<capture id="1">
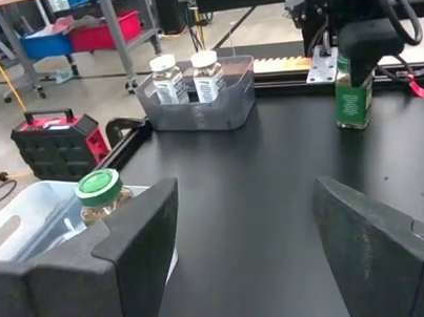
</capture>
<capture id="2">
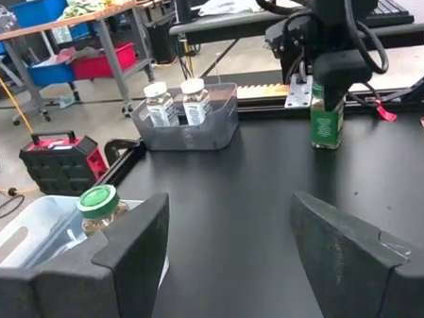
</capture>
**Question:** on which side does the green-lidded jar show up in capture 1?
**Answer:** left

